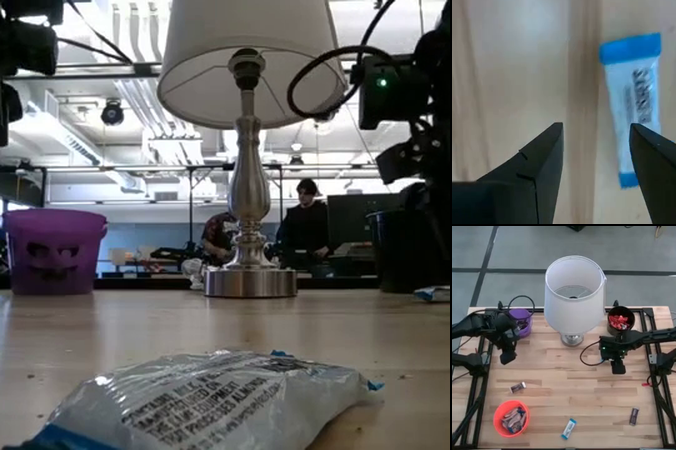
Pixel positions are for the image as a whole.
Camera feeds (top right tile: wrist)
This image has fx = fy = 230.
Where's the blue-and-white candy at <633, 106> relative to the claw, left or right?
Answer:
right
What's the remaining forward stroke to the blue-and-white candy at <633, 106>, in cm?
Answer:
2.1 centimetres
